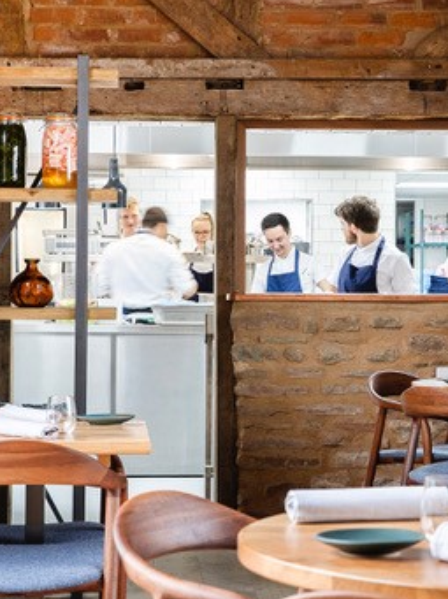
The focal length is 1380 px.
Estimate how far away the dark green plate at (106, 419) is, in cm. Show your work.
Endpoints: (78, 420), (133, 418)
Actual size ≈ 18.7 cm
Size in pixels = √((133 - 78)² + (420 - 418)²) = 55 px
Distance from the camera = focal length · actual size / size in pixels = 1380 · 18.7 / 55 = 469.2 cm
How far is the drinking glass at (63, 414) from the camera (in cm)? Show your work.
Endpoints: (65, 395), (65, 437)
Actual size ≈ 12.7 cm
Size in pixels = 437 - 395 = 42 px
Distance from the camera = focal length · actual size / size in pixels = 1380 · 12.7 / 42 = 417.3 cm
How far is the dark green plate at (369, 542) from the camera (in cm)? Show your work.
Endpoints: (317, 538), (422, 538)
Actual size ≈ 17.6 cm
Size in pixels = 422 - 317 = 105 px
Distance from the camera = focal length · actual size / size in pixels = 1380 · 17.6 / 105 = 231.3 cm
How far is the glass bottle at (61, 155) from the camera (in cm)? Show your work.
Endpoints: (58, 114), (57, 188)
Actual size ≈ 29.6 cm
Size in pixels = √((58 - 57)² + (188 - 114)²) = 74 px
Distance from the camera = focal length · actual size / size in pixels = 1380 · 29.6 / 74 = 552.0 cm
